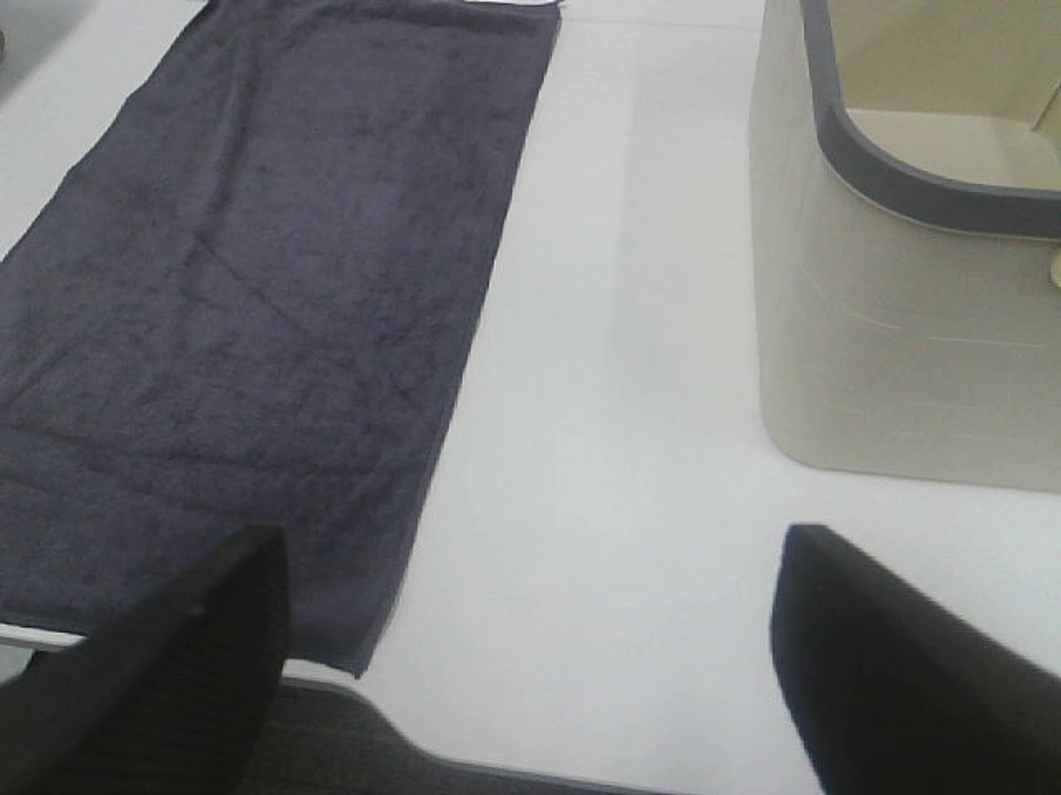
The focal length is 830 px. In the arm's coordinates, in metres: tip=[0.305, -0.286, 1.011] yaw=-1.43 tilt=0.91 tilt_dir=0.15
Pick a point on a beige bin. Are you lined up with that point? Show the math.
Beige bin: pixel (896, 317)
Where the gripper would land if lowered vertically: (526, 779)
Gap right in the picture ≈ 0.150 m
Gap up in the picture ≈ 0.155 m
Picture right, in the arm's axes = (cos(yaw), sin(yaw)) = (cos(-1.43), sin(-1.43)) = (0.140, -0.990)
Picture up, in the arm's axes = (-sin(yaw), cos(yaw)) = (0.990, 0.140)
Move = gap right × picture right + gap up × picture up = 0.150 × (0.140, -0.990) + 0.155 × (0.990, 0.140) = (0.174, -0.127) m
Target = tip + move = (0.305, -0.286) + (0.174, -0.127) = (0.479, -0.413) m
Distance to move = √(0.174² + (-0.127)²) = 0.215 m
Lined up (within 0.02 m)? 0.215 ≥ 0.02, so no
